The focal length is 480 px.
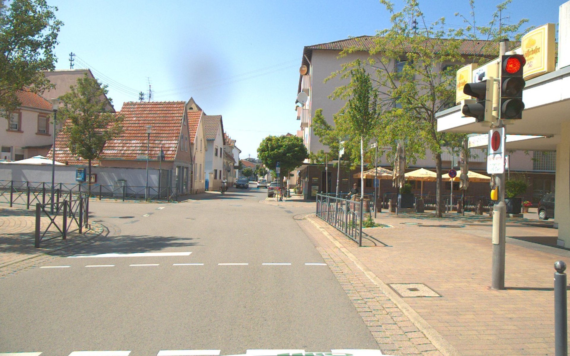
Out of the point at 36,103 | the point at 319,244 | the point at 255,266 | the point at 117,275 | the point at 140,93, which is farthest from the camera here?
the point at 140,93

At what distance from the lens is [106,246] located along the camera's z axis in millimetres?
11019

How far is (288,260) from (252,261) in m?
0.68

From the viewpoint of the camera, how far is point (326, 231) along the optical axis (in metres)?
13.7

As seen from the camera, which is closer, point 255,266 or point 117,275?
point 117,275

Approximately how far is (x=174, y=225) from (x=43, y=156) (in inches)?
1333

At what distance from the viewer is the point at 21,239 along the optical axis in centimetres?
1164

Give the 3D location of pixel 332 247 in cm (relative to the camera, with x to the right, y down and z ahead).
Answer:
(95, 153, 1060)

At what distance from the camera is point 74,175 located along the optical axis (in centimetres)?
3460

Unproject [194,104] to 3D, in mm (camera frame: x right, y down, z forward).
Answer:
(-13360, -9475, 67443)

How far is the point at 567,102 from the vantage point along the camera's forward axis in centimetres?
835

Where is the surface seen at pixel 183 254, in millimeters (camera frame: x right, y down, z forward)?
(-2094, 1498, 9437)

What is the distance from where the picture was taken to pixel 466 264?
8246 mm

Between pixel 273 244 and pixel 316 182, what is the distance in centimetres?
2956

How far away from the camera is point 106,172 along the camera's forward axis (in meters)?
34.0

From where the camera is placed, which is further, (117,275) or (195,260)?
(195,260)

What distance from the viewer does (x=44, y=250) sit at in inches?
394

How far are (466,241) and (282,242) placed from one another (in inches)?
171

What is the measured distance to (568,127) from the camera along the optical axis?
423 inches

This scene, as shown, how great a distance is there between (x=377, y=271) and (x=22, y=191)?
35.0m

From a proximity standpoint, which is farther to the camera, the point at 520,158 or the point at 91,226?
the point at 520,158

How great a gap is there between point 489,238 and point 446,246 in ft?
6.87

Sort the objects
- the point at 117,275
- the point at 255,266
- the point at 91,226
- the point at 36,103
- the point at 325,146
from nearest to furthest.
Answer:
the point at 117,275, the point at 255,266, the point at 91,226, the point at 325,146, the point at 36,103
